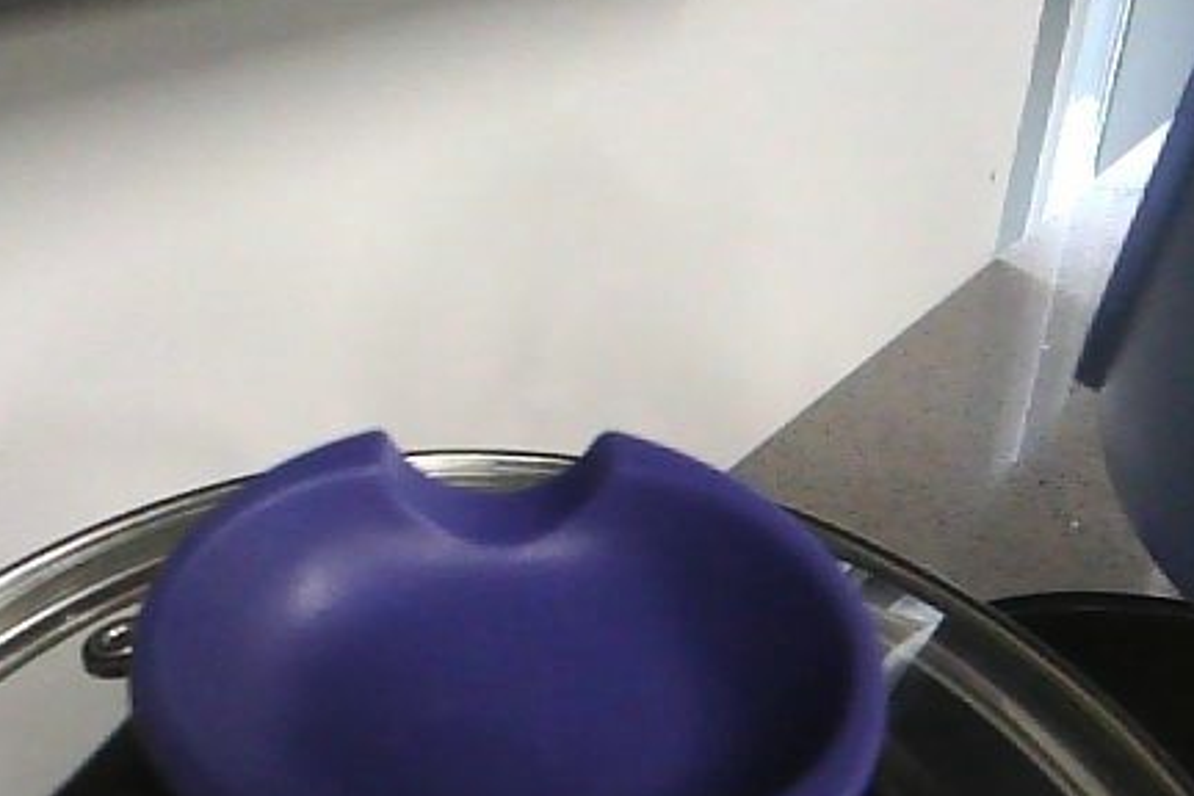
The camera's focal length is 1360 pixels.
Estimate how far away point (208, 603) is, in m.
0.102
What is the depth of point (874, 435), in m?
0.690
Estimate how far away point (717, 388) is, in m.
0.629
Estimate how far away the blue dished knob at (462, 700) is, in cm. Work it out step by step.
Actual size ≈ 5.2 cm
Edge pixels: (133, 697), (885, 705)
Size in the image = sqrt((885 - 133)^2 + (705 - 697)^2) = 752 px
Distance from the camera = focal length * actual size / size in the image = 1360 * 5.2 / 752 = 9.4 cm
